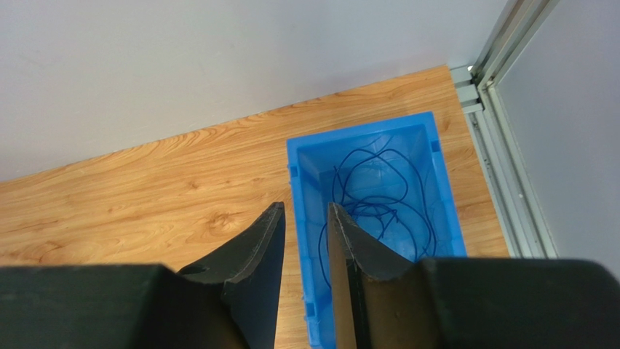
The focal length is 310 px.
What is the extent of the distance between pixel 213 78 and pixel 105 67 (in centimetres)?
11.2

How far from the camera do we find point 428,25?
351mm

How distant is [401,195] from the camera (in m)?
0.40

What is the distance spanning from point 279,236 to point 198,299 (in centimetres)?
7.7

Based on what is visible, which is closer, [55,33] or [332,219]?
[332,219]

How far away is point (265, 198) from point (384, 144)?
190 mm

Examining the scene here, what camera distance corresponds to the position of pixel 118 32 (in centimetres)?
28.4

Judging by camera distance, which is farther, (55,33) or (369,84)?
(369,84)

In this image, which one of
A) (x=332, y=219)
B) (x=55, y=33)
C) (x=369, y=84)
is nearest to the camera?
(x=332, y=219)

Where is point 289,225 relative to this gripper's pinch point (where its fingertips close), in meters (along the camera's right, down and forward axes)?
(-0.023, 0.057, 0.284)

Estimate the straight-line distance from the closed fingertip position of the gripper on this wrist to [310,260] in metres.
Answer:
0.17

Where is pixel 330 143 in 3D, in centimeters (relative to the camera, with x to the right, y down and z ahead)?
(2.6, -3.0, 33.4)

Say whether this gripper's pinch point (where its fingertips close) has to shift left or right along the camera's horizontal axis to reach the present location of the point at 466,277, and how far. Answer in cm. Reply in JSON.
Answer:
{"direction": "right", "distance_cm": 1.8}

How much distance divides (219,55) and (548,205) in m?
0.44

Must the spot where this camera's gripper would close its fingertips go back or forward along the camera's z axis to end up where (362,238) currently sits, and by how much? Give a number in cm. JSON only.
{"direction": "back", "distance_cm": 5.2}

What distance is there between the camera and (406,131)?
0.33 metres

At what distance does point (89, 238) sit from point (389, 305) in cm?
58.4

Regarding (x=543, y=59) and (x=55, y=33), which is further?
(x=543, y=59)

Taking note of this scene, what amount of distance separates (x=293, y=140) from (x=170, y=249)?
0.888 ft

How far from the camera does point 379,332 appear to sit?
2.13 inches

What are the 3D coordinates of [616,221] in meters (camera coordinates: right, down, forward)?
(0.288, 0.046, 0.289)

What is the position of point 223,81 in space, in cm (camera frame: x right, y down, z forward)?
(-10.2, -11.2, 38.5)

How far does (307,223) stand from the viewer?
0.32 metres

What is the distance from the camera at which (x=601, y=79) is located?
270 millimetres

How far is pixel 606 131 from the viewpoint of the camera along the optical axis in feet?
0.91

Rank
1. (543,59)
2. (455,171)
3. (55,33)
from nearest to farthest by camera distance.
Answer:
(55,33) < (543,59) < (455,171)

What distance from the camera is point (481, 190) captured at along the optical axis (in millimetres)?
391
